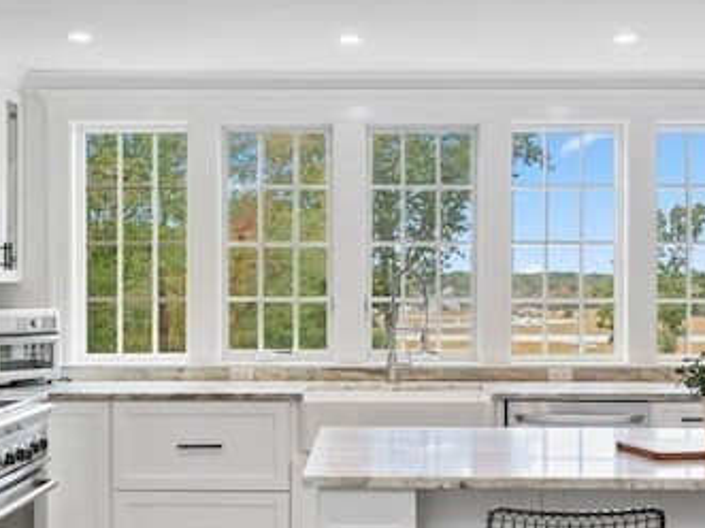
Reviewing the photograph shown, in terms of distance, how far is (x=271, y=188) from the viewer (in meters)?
5.69

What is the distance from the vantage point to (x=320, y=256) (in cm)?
568

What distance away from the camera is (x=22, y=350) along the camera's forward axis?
5.02 m

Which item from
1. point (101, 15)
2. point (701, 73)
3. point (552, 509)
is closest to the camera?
point (552, 509)

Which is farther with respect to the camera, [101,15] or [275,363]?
[275,363]

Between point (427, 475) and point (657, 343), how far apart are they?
3.16 metres

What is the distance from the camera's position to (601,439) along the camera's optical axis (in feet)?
11.2

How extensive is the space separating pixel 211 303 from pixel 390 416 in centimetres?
123

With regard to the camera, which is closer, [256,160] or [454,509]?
[454,509]

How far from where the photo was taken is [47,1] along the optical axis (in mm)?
4162

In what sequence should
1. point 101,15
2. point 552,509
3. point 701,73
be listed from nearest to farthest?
point 552,509, point 101,15, point 701,73

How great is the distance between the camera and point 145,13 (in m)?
4.35

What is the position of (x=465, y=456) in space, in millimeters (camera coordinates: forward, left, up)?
(3061, -317, -541)

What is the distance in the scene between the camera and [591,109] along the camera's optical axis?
5.59m

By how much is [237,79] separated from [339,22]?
118cm

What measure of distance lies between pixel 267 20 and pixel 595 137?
2.07 m

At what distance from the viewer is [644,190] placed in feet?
18.3

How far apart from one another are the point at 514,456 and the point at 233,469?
213 centimetres

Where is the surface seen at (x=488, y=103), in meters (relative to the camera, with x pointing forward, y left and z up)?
(5.56, -0.69, 0.81)

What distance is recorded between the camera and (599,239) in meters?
5.69

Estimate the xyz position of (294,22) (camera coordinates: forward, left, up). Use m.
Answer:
(4.48, 0.23, 0.98)

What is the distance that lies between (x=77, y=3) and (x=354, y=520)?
94.3 inches
